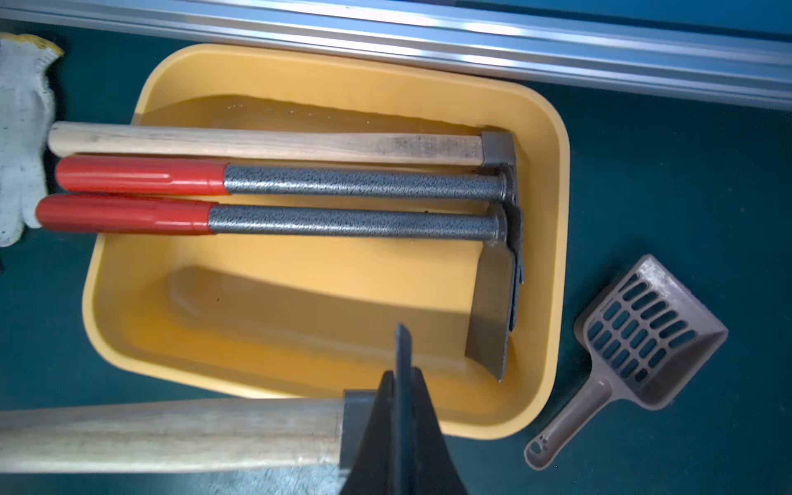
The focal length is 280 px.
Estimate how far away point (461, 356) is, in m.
0.258
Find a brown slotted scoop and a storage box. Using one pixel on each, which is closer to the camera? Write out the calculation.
Brown slotted scoop: pixel (652, 334), depth ≈ 24.9 cm
Storage box: pixel (553, 240), depth ≈ 20.2 cm
Depths: 20.2 < 24.9
Closer to the camera: storage box
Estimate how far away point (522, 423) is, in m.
0.188
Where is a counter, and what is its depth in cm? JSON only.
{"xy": [685, 192], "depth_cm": 27.1}
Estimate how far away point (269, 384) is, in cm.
20.5
